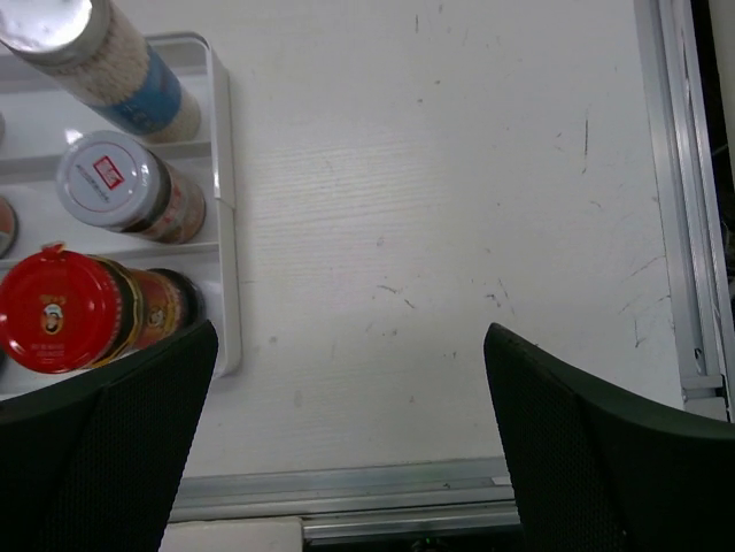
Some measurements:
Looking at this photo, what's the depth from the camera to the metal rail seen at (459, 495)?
About 37.1 centimeters.
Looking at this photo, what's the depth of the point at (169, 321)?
About 30.8 centimeters.
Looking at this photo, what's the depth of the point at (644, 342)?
About 36.3 centimeters.
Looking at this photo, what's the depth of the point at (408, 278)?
About 37.1 centimeters.
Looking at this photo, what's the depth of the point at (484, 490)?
About 37.1 centimeters.
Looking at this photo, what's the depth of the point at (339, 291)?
About 37.1 centimeters.
